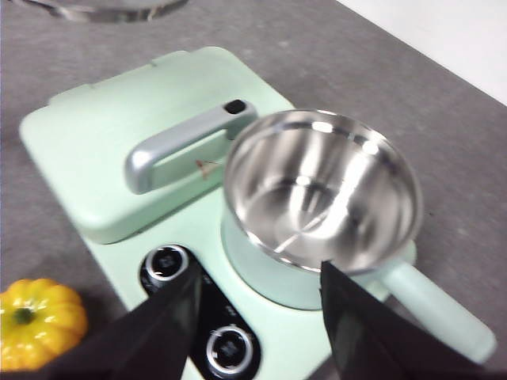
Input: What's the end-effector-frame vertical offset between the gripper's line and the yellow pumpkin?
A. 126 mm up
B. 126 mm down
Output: B
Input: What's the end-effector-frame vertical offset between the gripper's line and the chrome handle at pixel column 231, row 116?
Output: 15 mm up
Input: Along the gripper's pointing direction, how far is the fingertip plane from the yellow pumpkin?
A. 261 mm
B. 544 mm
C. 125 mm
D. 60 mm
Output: C
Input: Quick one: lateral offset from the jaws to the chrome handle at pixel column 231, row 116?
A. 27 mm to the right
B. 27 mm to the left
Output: B
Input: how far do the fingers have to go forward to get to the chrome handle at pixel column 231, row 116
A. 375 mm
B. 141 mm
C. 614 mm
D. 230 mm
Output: D
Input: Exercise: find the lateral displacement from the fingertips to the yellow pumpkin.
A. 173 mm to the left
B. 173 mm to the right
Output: A
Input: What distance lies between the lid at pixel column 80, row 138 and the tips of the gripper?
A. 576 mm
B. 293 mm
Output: B
